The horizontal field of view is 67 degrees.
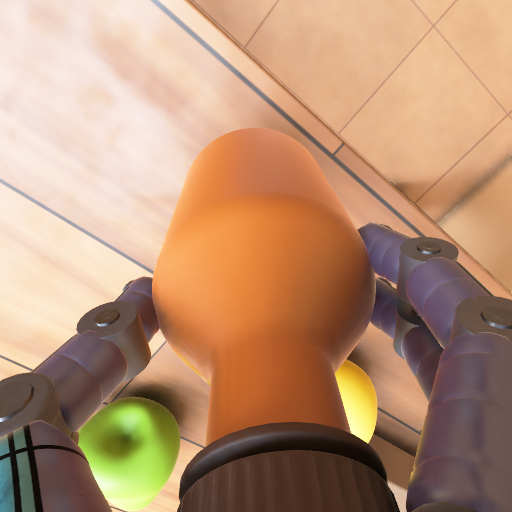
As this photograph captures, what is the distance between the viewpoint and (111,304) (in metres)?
0.08

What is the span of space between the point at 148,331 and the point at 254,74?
0.484 feet

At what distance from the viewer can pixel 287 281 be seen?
0.07m

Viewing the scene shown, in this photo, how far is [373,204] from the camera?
8.71 inches

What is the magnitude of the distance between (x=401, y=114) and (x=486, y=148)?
0.26 m

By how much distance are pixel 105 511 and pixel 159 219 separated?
0.602 ft

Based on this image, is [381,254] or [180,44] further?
[180,44]

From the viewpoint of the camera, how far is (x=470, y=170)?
3.380 feet

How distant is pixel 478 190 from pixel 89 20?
1.10 m

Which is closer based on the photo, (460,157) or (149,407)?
(149,407)

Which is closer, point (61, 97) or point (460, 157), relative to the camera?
point (61, 97)

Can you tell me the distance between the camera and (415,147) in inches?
39.11

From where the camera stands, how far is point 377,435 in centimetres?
32.3

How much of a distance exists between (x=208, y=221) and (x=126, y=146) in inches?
5.72

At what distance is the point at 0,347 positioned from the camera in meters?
0.26

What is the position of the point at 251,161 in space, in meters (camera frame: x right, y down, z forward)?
(-0.001, -0.024, 0.097)

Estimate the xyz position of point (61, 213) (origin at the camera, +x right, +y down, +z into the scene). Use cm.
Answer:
(-10.9, -2.4, 21.6)

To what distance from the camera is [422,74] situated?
910 millimetres

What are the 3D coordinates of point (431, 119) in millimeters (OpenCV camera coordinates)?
(436, -339, 961)

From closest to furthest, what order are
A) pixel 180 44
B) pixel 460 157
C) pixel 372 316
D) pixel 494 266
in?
pixel 372 316
pixel 180 44
pixel 494 266
pixel 460 157

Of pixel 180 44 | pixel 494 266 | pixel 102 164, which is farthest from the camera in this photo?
pixel 494 266

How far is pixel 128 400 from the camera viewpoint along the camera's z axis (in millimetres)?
267

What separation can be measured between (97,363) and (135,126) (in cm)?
15.4
